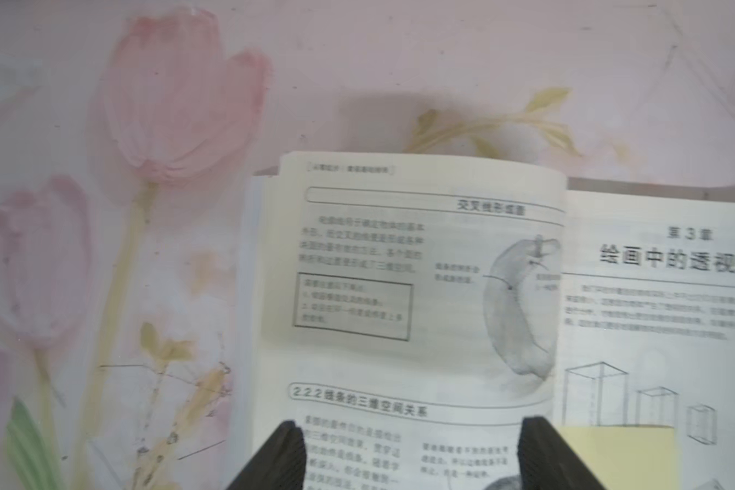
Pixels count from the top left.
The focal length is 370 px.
How far should the end effector advance along its axis to be level with the book? Give it in inches. Tell me briefly.
=> The axial distance from the jaws to the book is 3.3 inches.
To center the gripper on the book, go left or right? Tell me briefly.
=> Compared with the jaws, the book is off to the right.
